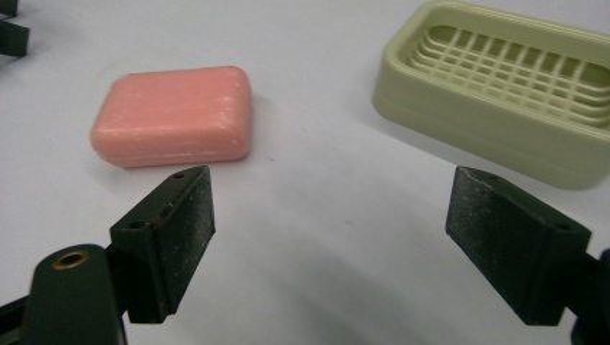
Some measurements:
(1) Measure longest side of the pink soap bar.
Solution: roughly 7.6 centimetres
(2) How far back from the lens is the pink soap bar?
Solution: roughly 15.4 centimetres
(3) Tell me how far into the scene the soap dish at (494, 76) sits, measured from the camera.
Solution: roughly 17.7 centimetres
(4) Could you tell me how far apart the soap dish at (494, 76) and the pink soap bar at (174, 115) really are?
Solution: roughly 17.5 centimetres
